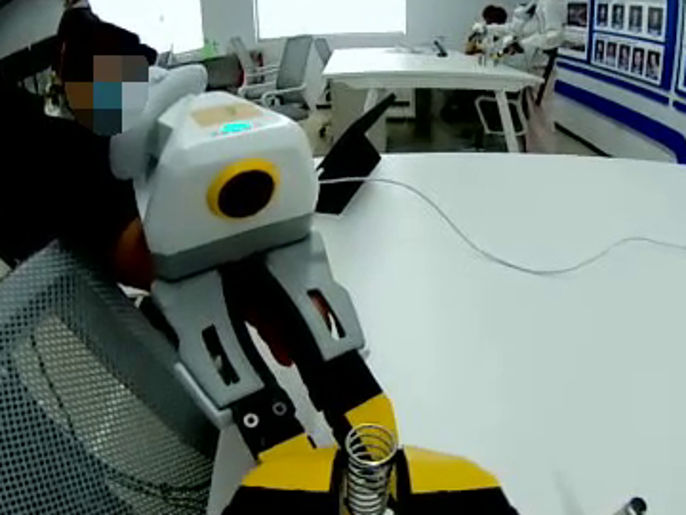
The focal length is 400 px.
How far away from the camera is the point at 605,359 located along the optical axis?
10.82 inches

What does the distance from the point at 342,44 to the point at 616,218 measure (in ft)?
14.235

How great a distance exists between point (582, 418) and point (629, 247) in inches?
11.49

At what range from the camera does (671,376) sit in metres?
0.244

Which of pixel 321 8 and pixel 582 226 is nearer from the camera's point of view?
pixel 582 226

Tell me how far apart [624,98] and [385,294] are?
11.039 ft

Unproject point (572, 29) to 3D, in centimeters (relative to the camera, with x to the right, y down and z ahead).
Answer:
(221.6, -226.9, 301.5)

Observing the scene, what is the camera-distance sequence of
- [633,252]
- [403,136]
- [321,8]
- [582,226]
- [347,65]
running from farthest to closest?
[321,8] → [403,136] → [347,65] → [582,226] → [633,252]

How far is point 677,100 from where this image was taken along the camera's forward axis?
1.877 metres

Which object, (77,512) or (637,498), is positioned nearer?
(637,498)

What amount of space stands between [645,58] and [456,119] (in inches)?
65.36

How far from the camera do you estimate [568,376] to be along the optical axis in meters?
0.267

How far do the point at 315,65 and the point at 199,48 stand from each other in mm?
2335

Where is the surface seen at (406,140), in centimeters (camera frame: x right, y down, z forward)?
(53.3, -99.8, 328.2)

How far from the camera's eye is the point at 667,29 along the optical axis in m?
1.759

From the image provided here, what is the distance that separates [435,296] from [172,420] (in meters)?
0.250

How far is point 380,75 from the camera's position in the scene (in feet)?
6.315

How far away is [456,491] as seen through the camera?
75mm

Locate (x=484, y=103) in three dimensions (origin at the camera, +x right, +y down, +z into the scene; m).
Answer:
(0.838, -0.924, 2.175)

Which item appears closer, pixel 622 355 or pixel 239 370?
pixel 239 370

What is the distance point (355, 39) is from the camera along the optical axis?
13.312 ft

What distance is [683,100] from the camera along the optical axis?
5.957 feet

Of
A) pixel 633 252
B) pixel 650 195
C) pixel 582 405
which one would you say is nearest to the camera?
pixel 582 405
